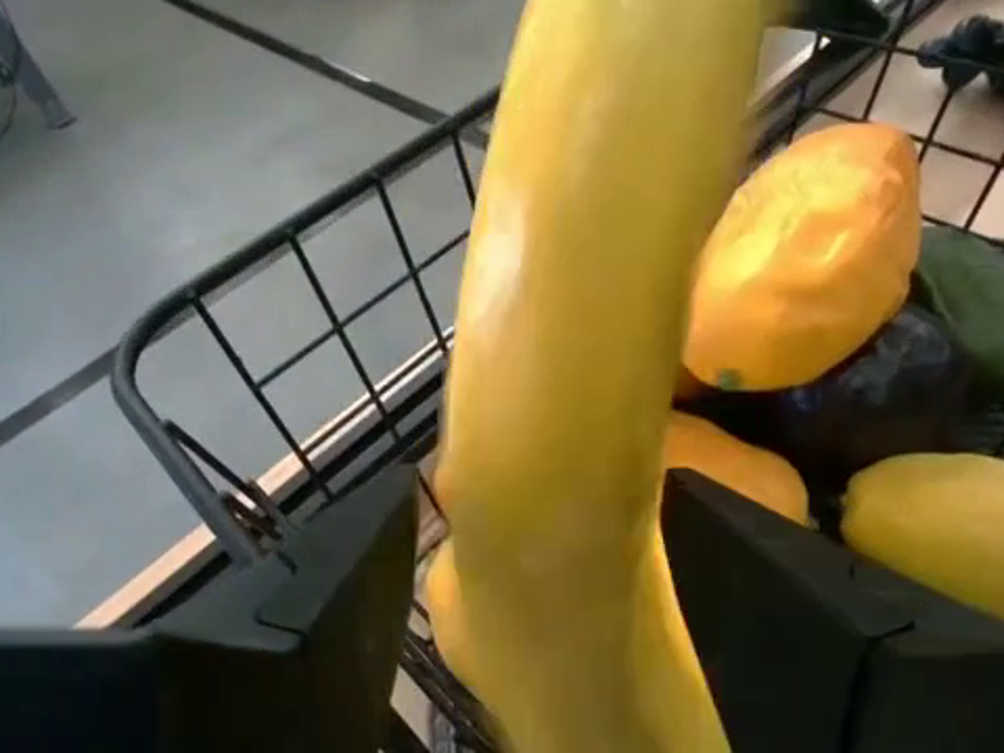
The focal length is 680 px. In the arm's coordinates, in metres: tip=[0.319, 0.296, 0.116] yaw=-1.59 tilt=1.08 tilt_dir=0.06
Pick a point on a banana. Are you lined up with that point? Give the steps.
Banana: at (582, 358)
Spot straight below the gripper: (554, 500)
Error right in the picture ≈ 0.006 m
Error up in the picture ≈ 0.002 m
Picture right, in the arm's axes = (cos(yaw), sin(yaw)) = (cos(-1.59), sin(-1.59)) = (-0.019, -1.000)
Picture up, in the arm's axes = (-sin(yaw), cos(yaw)) = (1.000, -0.019)
Move = error right × picture right + error up × picture up = 0.006 × (-0.019, -1.000) + 0.002 × (1.000, -0.019) = (0.002, -0.006) m
Goal = tip + move = (0.319, 0.296) + (0.002, -0.006) = (0.321, 0.290) m
Distance to move = √(0.002² + (-0.006)²) = 0.006 m
Lined up (within 0.02 m)? 0.006 < 0.02, so yes
